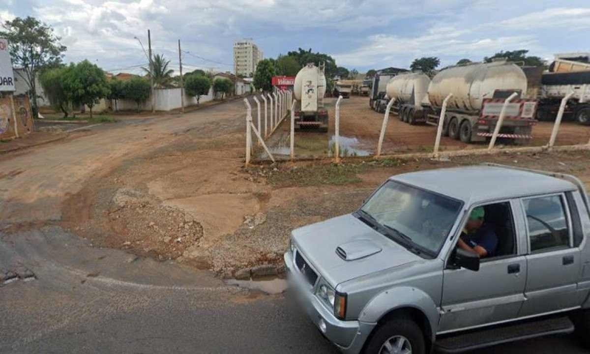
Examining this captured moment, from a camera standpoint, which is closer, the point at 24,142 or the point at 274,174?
the point at 274,174

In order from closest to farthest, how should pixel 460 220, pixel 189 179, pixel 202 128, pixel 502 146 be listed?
1. pixel 460 220
2. pixel 189 179
3. pixel 502 146
4. pixel 202 128

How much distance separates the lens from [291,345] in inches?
130

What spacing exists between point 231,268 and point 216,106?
1669 inches

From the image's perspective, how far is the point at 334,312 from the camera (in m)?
2.72

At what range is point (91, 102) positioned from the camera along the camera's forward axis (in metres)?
28.9

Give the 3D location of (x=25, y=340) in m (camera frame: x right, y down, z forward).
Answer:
(-2.46, 1.49, 3.35)

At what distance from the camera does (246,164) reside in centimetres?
1026

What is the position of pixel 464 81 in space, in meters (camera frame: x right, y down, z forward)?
(7.72, -4.36, 16.70)

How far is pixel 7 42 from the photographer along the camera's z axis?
57.7 feet

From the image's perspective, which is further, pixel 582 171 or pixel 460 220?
pixel 582 171

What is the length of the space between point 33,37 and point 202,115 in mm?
14354

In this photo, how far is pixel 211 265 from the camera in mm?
4988

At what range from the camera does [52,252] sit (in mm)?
5363

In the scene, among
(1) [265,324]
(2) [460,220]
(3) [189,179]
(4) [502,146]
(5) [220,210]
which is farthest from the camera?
(4) [502,146]

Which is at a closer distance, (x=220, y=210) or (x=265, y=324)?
(x=265, y=324)

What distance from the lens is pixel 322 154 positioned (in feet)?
42.4

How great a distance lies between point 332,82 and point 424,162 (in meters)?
57.2

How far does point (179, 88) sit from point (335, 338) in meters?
43.8

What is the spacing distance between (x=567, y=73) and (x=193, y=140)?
21015 millimetres

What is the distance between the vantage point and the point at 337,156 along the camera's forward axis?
10.6 m

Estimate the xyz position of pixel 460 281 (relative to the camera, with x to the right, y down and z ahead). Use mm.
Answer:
(1307, 827, 2887)

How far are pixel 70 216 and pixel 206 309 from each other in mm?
4533
